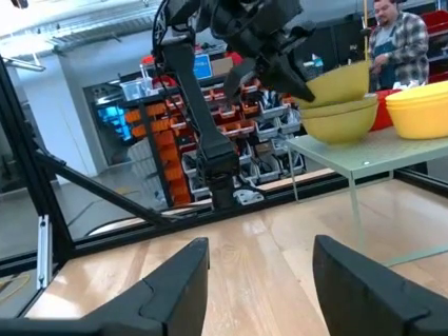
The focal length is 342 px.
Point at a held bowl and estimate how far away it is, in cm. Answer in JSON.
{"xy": [337, 81], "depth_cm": 46.4}
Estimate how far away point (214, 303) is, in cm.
44.7
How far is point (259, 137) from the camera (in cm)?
230.8
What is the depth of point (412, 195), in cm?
61.9
